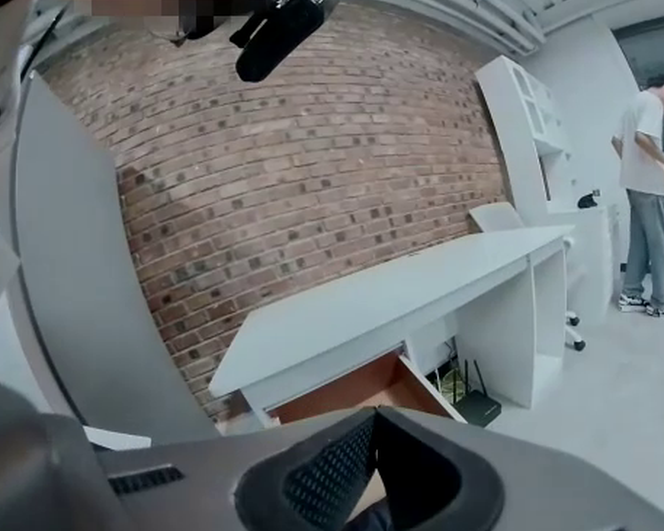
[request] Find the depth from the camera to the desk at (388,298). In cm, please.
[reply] 43.9
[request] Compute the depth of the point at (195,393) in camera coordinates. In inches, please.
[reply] 30.1
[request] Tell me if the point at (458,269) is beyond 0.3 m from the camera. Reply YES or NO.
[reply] YES.
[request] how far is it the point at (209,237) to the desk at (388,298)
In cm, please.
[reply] 71.3
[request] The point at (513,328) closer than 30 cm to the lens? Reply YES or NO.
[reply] NO.
